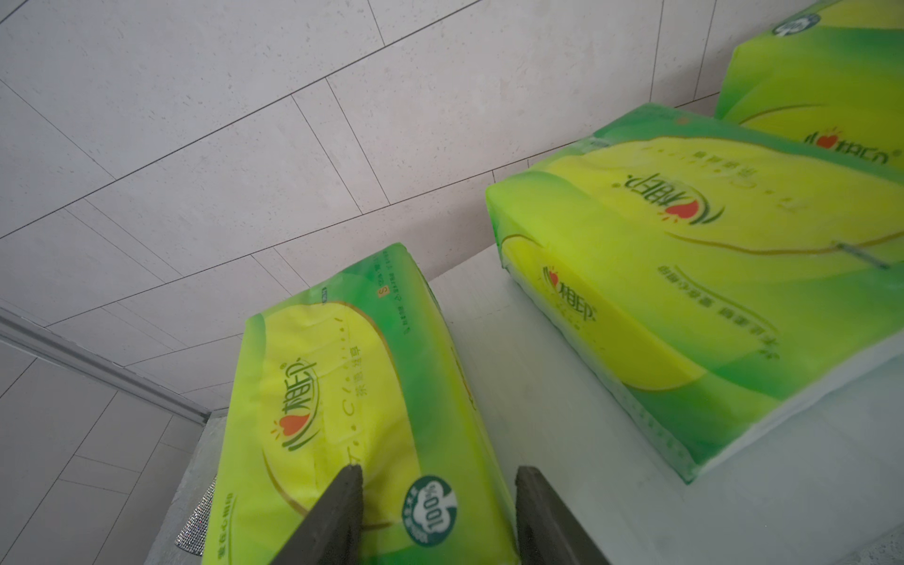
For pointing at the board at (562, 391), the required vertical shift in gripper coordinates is down.
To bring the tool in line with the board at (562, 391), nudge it right.
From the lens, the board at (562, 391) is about 158 mm away.
